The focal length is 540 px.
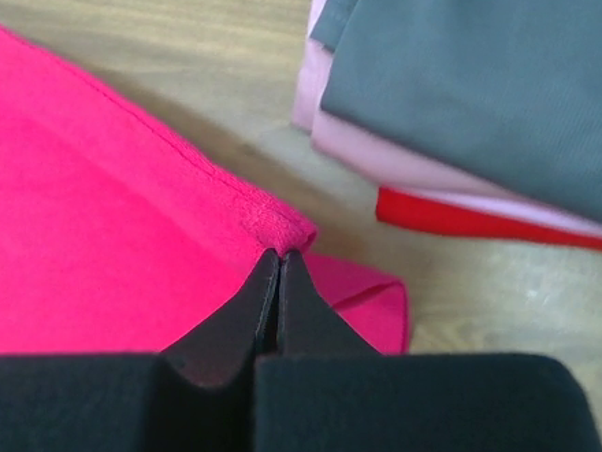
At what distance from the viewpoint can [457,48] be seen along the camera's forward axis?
0.191 metres

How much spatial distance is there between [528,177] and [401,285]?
0.079m

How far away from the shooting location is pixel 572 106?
0.175 metres

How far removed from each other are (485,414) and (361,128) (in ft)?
0.624

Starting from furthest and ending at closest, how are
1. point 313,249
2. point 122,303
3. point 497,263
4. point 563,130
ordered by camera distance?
1. point 122,303
2. point 313,249
3. point 497,263
4. point 563,130

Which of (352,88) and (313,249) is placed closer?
(352,88)

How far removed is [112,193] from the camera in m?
0.285

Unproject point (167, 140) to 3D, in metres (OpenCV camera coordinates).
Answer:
(-0.055, -0.035, 0.219)

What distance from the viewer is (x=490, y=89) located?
0.186 m

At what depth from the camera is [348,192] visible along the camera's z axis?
9.97 inches

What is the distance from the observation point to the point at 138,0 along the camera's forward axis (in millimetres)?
293

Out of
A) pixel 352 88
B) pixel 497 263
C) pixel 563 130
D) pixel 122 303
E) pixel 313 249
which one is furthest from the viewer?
pixel 122 303

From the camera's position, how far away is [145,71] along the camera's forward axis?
28.9 centimetres

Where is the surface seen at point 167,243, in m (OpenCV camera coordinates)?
(-0.068, 0.008, 0.275)

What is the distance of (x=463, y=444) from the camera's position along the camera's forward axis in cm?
3.1

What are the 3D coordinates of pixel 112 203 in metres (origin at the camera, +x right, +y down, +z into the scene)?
(-0.100, -0.012, 0.285)

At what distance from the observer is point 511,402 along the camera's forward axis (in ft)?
0.106

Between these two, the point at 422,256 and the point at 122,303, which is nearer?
the point at 422,256

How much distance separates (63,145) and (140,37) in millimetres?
74

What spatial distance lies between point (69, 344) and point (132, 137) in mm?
120

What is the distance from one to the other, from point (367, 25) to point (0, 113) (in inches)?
8.93

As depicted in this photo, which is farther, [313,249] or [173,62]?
[173,62]

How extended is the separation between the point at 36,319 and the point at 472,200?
0.235 m
